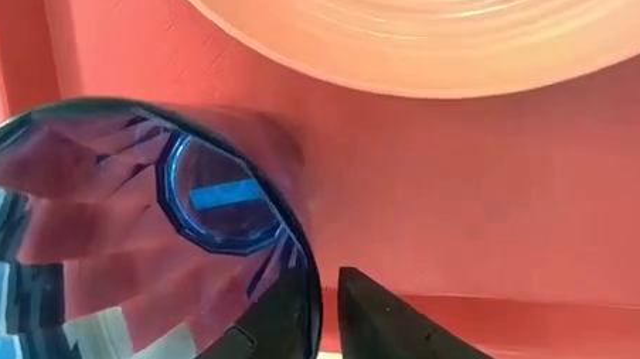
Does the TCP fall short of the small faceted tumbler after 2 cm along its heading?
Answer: yes
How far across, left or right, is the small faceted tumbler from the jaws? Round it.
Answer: It's 6 cm left.
